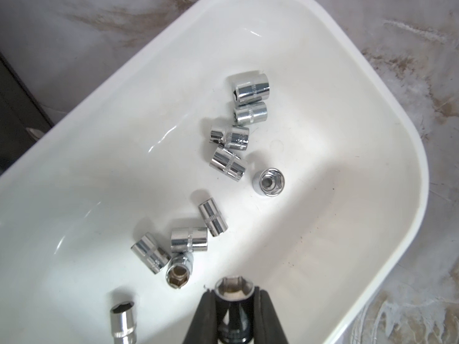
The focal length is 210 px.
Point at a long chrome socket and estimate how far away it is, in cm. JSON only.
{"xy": [225, 161], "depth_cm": 15.2}
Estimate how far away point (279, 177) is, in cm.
15.3
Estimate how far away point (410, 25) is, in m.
0.191
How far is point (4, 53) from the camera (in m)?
0.143
